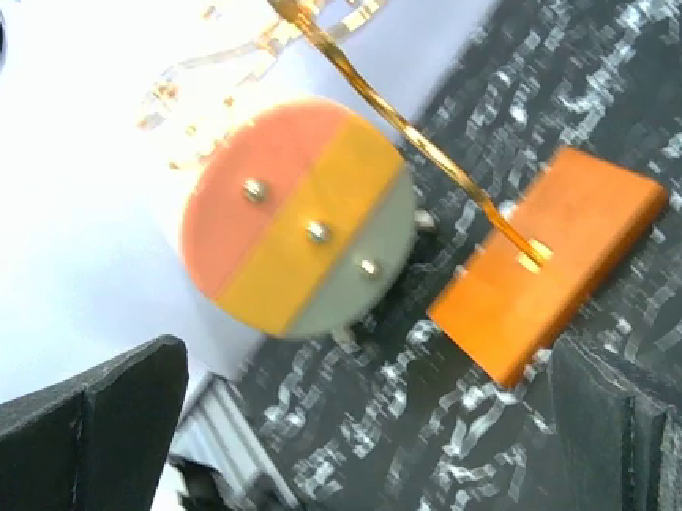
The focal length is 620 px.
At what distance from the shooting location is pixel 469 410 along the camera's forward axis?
0.534 m

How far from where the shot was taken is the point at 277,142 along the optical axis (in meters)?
0.564

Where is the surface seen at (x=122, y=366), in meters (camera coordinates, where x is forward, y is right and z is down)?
(0.118, -0.040, 0.021)

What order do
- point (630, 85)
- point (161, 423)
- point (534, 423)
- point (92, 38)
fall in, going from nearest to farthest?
point (161, 423), point (534, 423), point (630, 85), point (92, 38)

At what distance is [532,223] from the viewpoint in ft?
1.842

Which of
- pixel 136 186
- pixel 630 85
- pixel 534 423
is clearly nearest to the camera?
pixel 534 423

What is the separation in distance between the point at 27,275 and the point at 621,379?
28.98 inches

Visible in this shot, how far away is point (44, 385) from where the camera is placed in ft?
2.532

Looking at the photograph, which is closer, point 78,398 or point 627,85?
point 78,398

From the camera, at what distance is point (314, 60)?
0.789m

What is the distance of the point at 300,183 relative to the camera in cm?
58.2

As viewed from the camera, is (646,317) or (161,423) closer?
(161,423)

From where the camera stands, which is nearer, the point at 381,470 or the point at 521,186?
the point at 381,470

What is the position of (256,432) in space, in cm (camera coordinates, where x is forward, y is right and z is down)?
(74.0, -9.9, 21.0)

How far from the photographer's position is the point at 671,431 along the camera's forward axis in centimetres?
8.3

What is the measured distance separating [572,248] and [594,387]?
0.431 m

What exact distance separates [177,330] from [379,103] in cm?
50.0

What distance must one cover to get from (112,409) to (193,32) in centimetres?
67.9

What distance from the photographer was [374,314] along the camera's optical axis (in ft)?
2.269

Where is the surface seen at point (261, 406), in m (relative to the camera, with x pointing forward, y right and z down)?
(0.761, -0.095, 0.184)

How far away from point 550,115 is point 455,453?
366 millimetres

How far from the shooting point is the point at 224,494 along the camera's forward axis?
56.2 centimetres

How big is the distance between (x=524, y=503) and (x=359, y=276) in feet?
0.915
